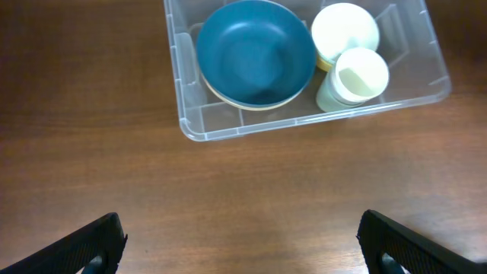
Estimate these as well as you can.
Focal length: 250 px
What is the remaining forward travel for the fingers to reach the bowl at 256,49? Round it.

17 in

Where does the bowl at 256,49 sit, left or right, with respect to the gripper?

Right

